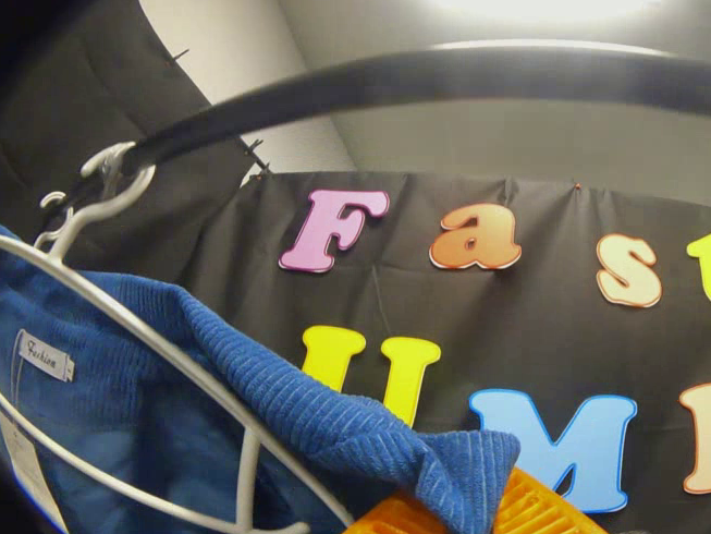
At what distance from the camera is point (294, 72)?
75.65 inches

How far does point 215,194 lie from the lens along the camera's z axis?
1.133 meters

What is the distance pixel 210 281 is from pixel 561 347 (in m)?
0.911

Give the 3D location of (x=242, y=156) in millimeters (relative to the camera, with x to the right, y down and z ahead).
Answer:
(-466, -473, 1247)

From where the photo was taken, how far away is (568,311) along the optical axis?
626 millimetres

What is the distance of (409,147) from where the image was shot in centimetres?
233.8

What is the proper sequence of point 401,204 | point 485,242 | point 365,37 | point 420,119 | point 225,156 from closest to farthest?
point 485,242 → point 401,204 → point 225,156 → point 365,37 → point 420,119

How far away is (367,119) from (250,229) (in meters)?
1.650

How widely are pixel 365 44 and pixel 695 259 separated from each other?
2007 millimetres

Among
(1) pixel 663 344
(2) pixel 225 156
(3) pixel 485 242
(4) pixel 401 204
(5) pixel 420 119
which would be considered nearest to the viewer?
(1) pixel 663 344

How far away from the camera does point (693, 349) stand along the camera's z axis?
0.448m

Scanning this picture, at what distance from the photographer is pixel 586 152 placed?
5.552 feet

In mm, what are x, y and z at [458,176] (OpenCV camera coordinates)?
(304, -325, 1018)

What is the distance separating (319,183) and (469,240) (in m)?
0.571

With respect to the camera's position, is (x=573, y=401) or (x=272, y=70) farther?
(x=272, y=70)

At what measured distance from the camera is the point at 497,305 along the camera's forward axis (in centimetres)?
69.3

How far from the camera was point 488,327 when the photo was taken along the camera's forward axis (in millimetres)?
670

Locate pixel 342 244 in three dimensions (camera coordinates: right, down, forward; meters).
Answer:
(-0.037, -0.067, 0.936)

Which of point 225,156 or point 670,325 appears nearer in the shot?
point 670,325

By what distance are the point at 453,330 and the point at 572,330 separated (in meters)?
0.252

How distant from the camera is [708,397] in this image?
1.202ft

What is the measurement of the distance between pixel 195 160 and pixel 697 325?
1525 millimetres

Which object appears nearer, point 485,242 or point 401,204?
point 485,242
